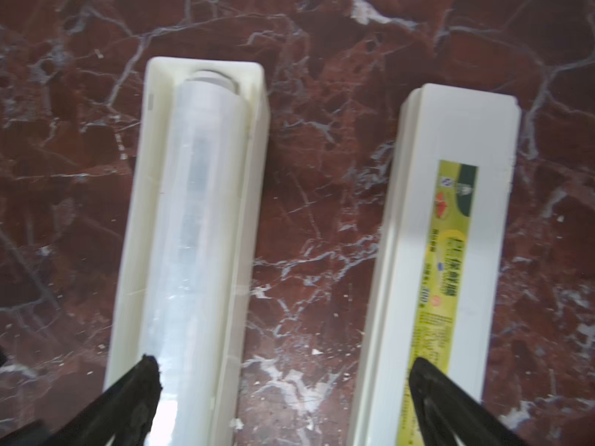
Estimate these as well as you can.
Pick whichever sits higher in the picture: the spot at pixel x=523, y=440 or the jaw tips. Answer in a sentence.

In the picture, the jaw tips appear higher than the spot at pixel x=523, y=440.

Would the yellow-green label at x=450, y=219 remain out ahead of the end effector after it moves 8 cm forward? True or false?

True

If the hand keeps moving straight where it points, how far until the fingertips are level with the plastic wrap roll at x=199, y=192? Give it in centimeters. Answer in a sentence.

The forward distance from the fingertips along the gripper's axis to the plastic wrap roll at x=199, y=192 is 11 cm.

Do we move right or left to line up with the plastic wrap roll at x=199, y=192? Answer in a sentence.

Horizontally, the plastic wrap roll at x=199, y=192 is offset from the gripper to the left.

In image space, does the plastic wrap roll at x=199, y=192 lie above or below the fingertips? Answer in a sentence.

The plastic wrap roll at x=199, y=192 appears above the fingertips in the photo.

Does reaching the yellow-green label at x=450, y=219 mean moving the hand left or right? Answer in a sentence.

In the photo, the yellow-green label at x=450, y=219 is found to the right of the gripper.

